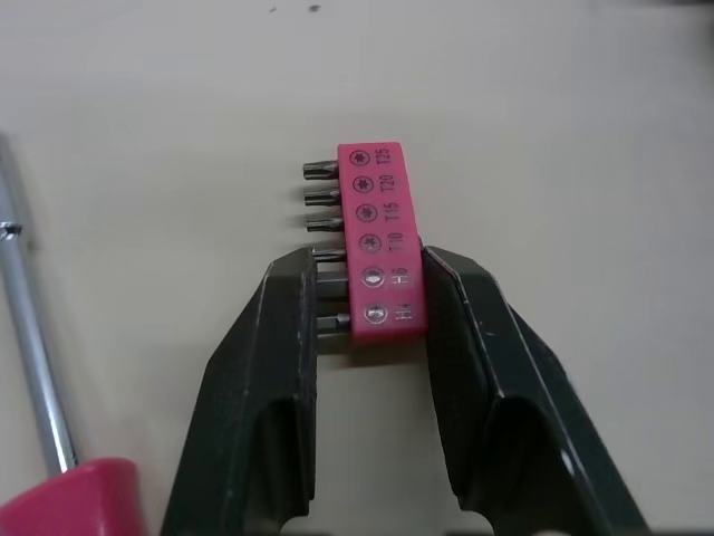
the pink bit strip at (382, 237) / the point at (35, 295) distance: 88 millimeters
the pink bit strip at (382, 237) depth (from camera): 93 millimeters
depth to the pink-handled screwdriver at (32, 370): 99 millimeters
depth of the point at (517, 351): 63 millimeters
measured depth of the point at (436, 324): 80 millimeters
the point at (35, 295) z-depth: 108 millimeters
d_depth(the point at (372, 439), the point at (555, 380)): 26 millimeters
